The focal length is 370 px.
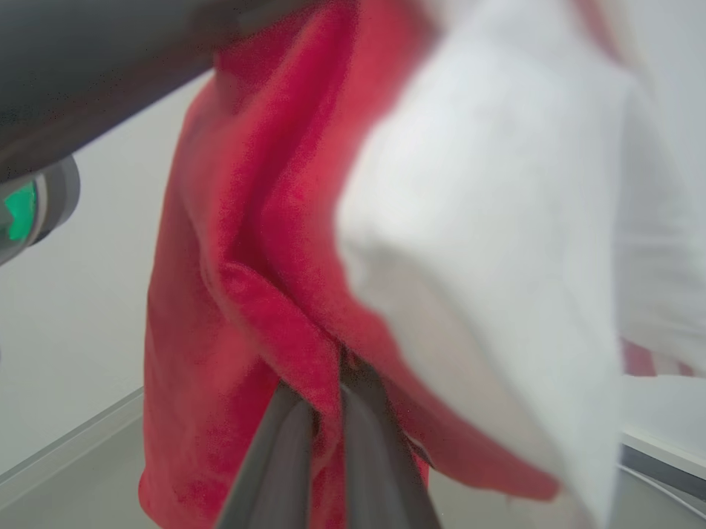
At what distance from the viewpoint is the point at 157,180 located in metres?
0.614

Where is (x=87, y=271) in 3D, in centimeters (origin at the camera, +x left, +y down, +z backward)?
(44.3, 1.3, -56.8)

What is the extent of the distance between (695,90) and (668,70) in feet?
0.104

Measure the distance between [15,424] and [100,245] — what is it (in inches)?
13.11

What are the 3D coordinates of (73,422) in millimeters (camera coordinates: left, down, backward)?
(516, 293, -623)

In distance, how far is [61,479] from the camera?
1.890ft

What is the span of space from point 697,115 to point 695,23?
0.280ft

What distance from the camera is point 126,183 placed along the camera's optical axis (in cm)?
57.7

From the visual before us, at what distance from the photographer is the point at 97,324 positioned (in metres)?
0.606

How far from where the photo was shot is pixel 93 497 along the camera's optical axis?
0.553m

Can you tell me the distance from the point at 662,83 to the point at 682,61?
24 mm

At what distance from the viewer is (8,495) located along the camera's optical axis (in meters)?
0.536

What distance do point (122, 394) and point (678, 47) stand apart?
37.68 inches

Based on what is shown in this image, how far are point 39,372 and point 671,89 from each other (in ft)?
3.054

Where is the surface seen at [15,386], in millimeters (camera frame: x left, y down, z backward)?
(544, 199, -531)

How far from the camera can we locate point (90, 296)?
1.911ft

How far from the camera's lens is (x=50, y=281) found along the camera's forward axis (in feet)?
1.736

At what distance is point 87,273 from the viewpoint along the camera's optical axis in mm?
569
